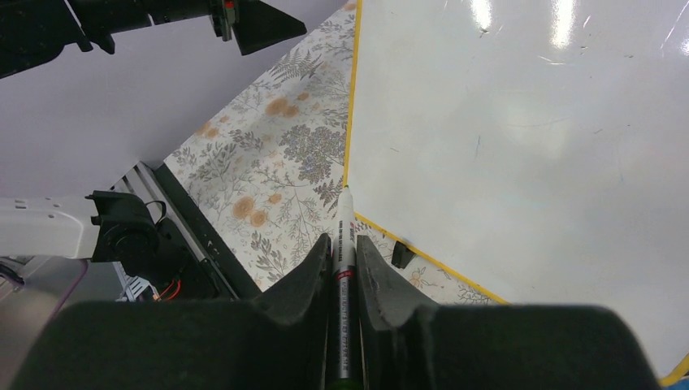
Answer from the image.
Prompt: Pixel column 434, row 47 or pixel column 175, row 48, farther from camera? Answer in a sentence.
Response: Of pixel column 434, row 47 and pixel column 175, row 48, the more distant from the viewpoint is pixel column 175, row 48.

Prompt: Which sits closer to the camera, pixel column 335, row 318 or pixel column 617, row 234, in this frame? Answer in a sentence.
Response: Comparing how far pixel column 335, row 318 and pixel column 617, row 234 are from the camera, the nearer is pixel column 335, row 318.

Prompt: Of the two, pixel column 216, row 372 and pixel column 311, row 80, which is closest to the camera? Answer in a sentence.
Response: Between pixel column 311, row 80 and pixel column 216, row 372, the nearer to the camera turns out to be pixel column 216, row 372.

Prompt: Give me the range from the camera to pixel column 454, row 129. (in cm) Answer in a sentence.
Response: From where the picture was taken, pixel column 454, row 129 is about 31.3 cm away.

